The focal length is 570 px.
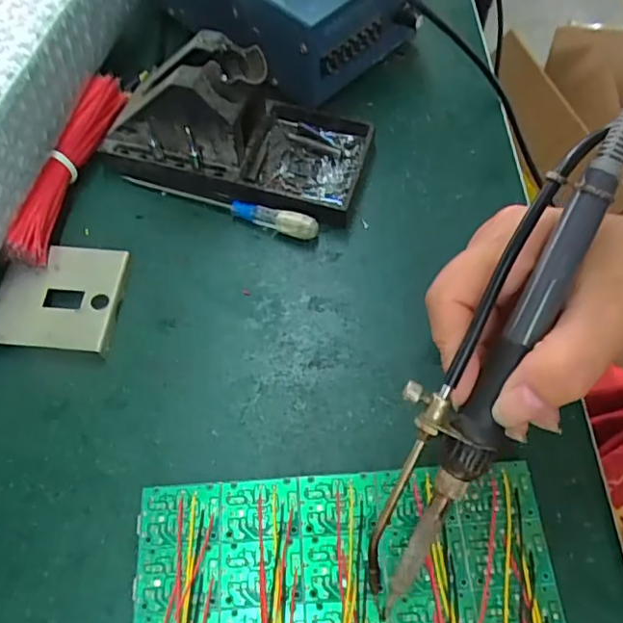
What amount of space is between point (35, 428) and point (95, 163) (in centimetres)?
16.9

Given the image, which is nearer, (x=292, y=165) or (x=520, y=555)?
(x=520, y=555)

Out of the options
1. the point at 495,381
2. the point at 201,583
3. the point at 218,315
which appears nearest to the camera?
the point at 495,381

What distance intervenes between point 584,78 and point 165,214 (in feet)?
2.88

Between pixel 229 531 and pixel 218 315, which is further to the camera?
pixel 218 315

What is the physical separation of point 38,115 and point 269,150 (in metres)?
0.14

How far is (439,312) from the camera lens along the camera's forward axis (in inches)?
8.39

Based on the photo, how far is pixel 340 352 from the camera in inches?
12.10

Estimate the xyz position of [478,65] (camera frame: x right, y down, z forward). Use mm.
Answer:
(114, -167, 392)

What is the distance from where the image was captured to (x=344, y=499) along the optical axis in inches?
10.08

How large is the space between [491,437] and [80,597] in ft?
0.62

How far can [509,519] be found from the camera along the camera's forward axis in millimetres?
252

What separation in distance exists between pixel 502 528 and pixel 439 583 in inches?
1.44

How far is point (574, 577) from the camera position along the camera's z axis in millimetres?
255

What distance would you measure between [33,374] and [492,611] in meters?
0.25

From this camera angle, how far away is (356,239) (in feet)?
1.14

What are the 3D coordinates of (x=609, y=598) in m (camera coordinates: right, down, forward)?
(0.129, 0.124, 0.248)

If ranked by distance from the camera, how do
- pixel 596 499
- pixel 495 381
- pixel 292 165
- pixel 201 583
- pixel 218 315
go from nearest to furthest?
pixel 495 381, pixel 201 583, pixel 596 499, pixel 218 315, pixel 292 165

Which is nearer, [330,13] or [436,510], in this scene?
[436,510]

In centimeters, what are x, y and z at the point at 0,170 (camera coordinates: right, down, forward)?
(-16.0, -7.2, 29.6)

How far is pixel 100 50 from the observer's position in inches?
14.32

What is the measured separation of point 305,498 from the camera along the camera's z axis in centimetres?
25.6

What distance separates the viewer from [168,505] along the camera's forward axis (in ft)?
0.84
